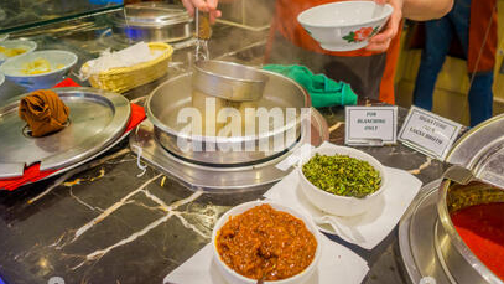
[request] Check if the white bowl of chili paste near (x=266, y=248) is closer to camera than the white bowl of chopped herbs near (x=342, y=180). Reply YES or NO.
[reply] YES
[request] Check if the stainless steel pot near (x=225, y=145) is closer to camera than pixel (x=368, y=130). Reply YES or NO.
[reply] YES
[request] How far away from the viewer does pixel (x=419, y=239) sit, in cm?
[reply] 54.3
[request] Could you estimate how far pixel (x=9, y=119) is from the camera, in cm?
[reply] 78.8
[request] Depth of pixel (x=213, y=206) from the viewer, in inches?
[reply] 24.8
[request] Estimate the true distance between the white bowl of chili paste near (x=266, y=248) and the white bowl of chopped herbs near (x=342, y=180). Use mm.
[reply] 175
